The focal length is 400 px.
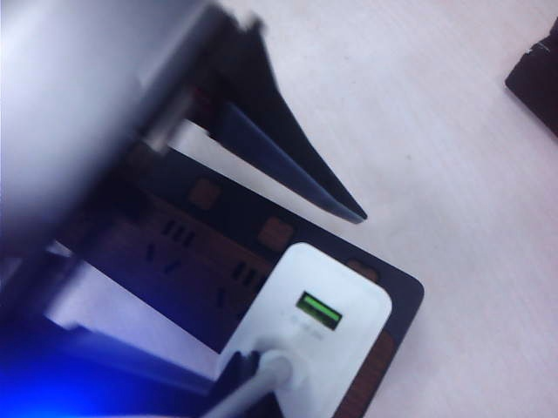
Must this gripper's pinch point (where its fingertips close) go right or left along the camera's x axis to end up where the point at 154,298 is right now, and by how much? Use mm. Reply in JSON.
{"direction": "left", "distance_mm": 48}

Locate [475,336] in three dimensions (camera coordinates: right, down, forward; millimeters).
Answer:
(84, 56, 174)

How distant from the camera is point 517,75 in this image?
193 mm

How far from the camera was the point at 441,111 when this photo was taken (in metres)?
0.203

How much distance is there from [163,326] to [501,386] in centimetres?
15.6

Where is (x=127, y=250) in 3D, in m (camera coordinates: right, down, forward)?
(-0.072, 0.020, 0.185)

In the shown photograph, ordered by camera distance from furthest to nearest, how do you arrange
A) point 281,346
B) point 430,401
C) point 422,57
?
point 422,57 > point 430,401 > point 281,346

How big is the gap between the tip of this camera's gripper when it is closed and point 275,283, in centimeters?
2.4

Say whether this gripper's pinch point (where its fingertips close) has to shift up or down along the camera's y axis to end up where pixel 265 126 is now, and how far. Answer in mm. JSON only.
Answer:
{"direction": "up", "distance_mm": 62}

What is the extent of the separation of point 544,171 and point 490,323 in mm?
76

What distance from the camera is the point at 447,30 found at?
0.214m

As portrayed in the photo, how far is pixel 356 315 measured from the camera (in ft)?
0.349

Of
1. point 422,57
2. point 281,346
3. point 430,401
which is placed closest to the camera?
point 281,346

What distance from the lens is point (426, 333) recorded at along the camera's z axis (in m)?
0.178

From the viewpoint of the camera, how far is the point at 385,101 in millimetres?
210

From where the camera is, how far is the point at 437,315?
0.586 ft

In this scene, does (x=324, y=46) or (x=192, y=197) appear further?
(x=324, y=46)

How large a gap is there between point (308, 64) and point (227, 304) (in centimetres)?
13.9

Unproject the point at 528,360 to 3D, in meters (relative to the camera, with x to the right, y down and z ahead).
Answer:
(0.103, 0.065, 0.168)

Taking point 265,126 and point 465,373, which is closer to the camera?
point 265,126

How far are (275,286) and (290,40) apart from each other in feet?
0.549

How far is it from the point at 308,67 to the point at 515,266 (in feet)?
0.478

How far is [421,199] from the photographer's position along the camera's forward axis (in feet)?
0.634

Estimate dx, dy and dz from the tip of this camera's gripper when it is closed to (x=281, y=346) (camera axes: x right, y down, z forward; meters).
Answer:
(0.008, 0.000, 0.010)

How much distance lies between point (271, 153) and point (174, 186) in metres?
0.074

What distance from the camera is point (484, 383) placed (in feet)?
0.554
